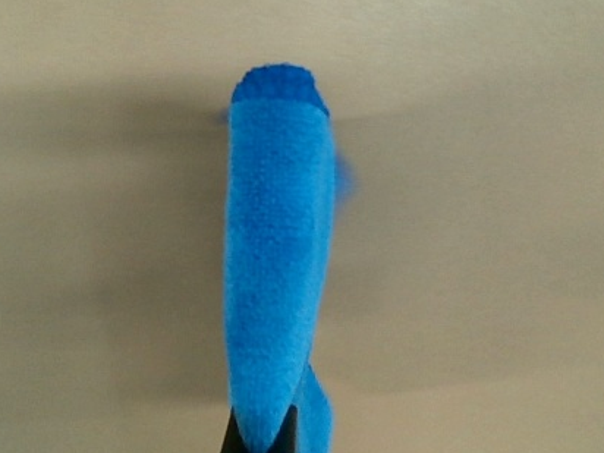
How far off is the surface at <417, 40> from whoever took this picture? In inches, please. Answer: 9.6
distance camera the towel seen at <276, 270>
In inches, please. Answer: 5.7
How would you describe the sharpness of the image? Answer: Somewhat soft and blurry
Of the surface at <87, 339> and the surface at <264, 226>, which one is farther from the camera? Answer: surface at <87, 339>
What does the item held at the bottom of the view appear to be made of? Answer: It appears to be made of a soft, fuzzy fabric.
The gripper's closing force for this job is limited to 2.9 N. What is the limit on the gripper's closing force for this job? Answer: 2.9 N
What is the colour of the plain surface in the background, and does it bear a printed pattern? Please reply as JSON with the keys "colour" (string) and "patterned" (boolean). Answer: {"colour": "beige", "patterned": false}
